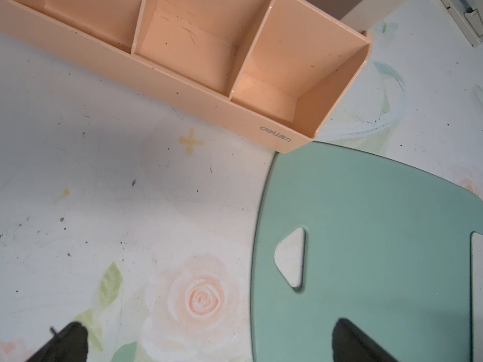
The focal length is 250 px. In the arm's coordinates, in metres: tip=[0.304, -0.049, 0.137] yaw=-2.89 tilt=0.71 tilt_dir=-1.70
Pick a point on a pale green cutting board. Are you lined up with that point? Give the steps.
Pale green cutting board: pixel (389, 221)
Going straight down, the gripper lands at: (164, 265)
Gap right in the picture: about 0.258 m
Gap up in the picture: about 0.034 m
Picture right, in the arm's axes = (cos(yaw), sin(yaw)) = (cos(-2.89), sin(-2.89)) = (-0.969, -0.249)
Picture up, in the arm's axes = (-sin(yaw), cos(yaw)) = (0.249, -0.969)
Move = gap right * picture right + gap up * picture up = 0.258 * (-0.969, -0.249) + 0.034 * (0.249, -0.969) = (-0.242, -0.097) m
Target = tip + move = (0.304, -0.049) + (-0.242, -0.097) = (0.062, -0.146) m
Length of the move = sqrt((-0.242)^2 + (-0.097)^2) = 0.261 m
Lined up (within 0.02 m)? 0.261 >= 0.02, so no
